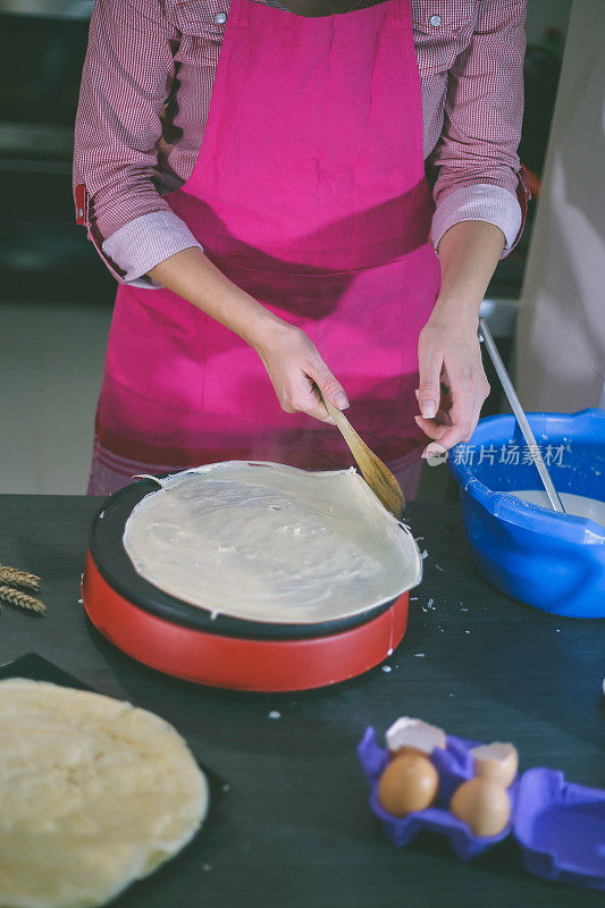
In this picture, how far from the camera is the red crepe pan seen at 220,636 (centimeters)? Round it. 117
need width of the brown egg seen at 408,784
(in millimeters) 43
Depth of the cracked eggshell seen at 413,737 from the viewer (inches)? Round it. 42
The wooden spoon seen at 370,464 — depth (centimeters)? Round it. 140
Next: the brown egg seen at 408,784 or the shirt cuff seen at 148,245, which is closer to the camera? brown egg
